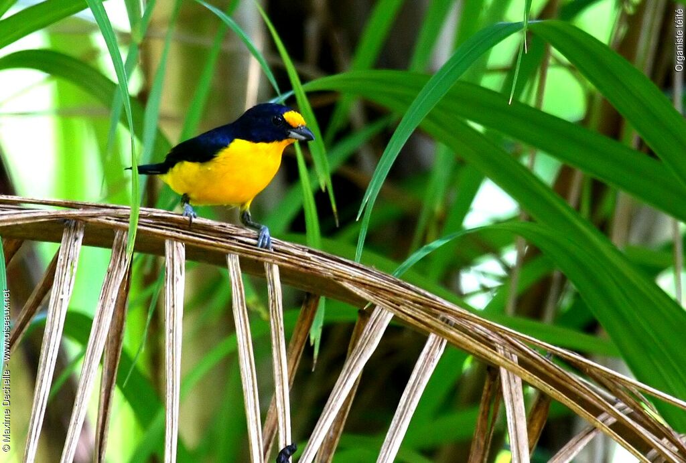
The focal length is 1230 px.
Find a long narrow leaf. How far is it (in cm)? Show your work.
Position in the image: (425, 108)
Edges: (355, 257), (504, 23)
Size in pixels = √((504 - 355)² + (257 - 23)²) = 277 px
Actual size ≈ 13.6 cm
Depth = focal length × actual size / size in pixels = 1230 × 13.6 / 277 = 60.4 cm
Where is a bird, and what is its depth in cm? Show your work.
Position in the image: (232, 162)
Edges: (175, 192), (305, 122)
Size in pixels = √((305 - 175)² + (192 - 122)²) = 148 px
Actual size ≈ 10.0 cm
Depth = focal length × actual size / size in pixels = 1230 × 10.0 / 148 = 83.1 cm
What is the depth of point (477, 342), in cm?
60.7
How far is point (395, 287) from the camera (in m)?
0.603
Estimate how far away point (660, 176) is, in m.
0.652
